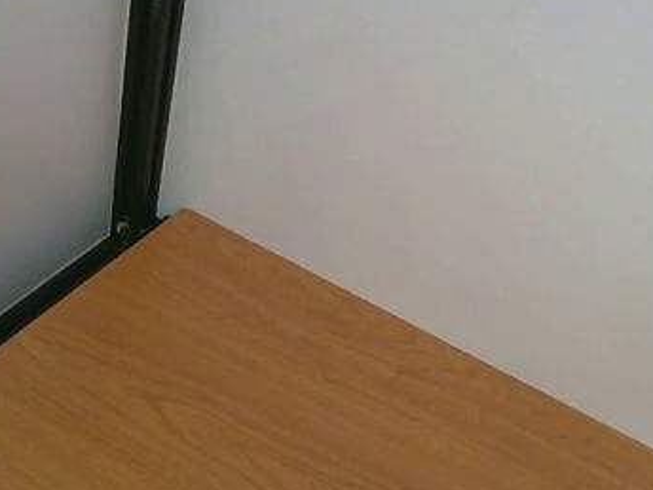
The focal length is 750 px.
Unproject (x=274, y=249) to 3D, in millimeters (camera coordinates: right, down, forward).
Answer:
(-45, 5, 652)

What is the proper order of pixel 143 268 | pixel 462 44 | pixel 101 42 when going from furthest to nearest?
pixel 143 268 → pixel 101 42 → pixel 462 44

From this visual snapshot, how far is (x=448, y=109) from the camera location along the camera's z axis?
0.528m

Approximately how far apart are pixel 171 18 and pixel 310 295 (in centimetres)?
24.2

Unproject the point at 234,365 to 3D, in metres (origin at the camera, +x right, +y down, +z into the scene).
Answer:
(-0.067, 0.088, 0.539)

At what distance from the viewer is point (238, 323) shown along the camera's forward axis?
0.572 meters

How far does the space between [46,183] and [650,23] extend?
1.414 feet

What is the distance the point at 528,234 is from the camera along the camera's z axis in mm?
545

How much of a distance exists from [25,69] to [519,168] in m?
0.340

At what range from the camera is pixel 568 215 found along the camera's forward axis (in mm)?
526

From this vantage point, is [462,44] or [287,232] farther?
[287,232]

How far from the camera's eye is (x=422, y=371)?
0.586 m

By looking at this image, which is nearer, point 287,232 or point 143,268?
point 143,268

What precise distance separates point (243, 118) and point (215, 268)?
0.124m

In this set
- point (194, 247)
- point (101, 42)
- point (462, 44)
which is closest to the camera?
point (462, 44)

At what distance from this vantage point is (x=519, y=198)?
536mm

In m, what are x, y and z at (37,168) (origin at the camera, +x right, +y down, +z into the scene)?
(-0.212, -0.056, 0.549)

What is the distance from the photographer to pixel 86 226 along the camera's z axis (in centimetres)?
64.5

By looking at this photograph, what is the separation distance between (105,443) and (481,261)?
0.992 feet

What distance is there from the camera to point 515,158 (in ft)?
1.718

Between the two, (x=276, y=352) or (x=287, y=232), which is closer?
(x=276, y=352)

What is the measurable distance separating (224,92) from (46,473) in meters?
0.318

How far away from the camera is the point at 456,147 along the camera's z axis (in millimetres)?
538
